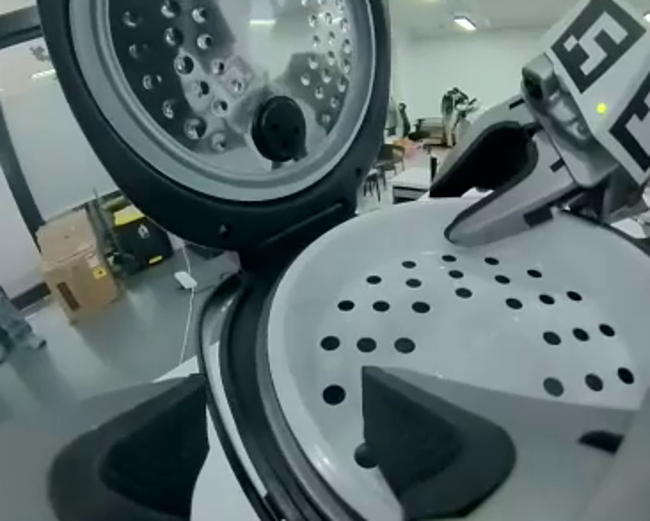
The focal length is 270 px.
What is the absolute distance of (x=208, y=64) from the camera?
0.124 meters

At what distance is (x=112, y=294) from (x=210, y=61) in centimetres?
228.6

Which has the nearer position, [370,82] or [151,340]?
[370,82]

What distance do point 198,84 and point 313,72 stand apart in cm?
9.7

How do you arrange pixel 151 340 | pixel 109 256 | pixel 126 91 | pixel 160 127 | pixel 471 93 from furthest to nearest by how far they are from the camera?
1. pixel 471 93
2. pixel 109 256
3. pixel 151 340
4. pixel 160 127
5. pixel 126 91

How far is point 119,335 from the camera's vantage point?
1.444 metres

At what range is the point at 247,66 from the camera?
143 mm

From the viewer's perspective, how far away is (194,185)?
133mm

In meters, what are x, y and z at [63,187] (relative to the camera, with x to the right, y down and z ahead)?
(-2.474, -0.663, 1.780)

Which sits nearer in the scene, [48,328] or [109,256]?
[48,328]

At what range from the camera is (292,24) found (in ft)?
0.498

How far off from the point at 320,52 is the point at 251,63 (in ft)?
0.216

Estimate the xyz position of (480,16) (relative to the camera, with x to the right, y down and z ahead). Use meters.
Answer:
(2.967, -4.195, 3.460)

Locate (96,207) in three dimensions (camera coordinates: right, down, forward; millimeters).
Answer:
(-2260, -505, 2068)

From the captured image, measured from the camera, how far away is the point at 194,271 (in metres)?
2.016

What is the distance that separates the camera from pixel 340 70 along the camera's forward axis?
0.638 ft

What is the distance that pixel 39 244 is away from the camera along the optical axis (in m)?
1.477

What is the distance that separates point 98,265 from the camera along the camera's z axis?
62.76 inches

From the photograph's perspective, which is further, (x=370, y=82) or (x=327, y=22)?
(x=370, y=82)

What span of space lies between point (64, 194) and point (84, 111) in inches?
117.16

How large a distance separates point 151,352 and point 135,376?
0.538 feet

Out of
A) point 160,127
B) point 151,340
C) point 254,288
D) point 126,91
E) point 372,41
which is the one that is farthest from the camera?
point 151,340

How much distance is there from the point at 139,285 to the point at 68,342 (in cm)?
72.4
